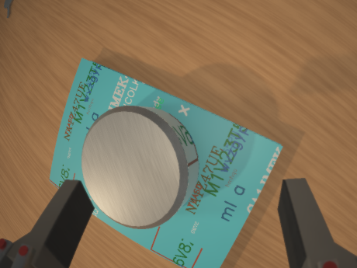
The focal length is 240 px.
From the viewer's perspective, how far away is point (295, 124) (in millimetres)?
163

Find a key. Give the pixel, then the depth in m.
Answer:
(9, 2), 0.275 m

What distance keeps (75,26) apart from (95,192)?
174 millimetres

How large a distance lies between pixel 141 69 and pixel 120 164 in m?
0.088

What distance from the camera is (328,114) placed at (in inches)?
6.05

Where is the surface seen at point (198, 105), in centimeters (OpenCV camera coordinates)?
(1.5, -2.2, 18.7)

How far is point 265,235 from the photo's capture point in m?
0.174

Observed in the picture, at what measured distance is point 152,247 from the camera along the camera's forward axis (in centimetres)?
19.3

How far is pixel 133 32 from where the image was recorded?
0.668 feet

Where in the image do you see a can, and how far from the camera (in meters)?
(139, 165), 0.151 meters

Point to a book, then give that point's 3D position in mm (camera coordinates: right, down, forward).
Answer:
(220, 167), at (30, 24, 169)

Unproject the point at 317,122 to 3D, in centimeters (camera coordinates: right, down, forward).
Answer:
(10.3, -0.9, 15.7)

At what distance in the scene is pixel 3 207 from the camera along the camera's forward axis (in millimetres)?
299

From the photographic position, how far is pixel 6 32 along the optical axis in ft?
0.915

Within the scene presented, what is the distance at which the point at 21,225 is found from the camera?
28.4cm

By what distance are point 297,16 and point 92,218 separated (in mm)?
265

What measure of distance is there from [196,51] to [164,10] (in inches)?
2.03
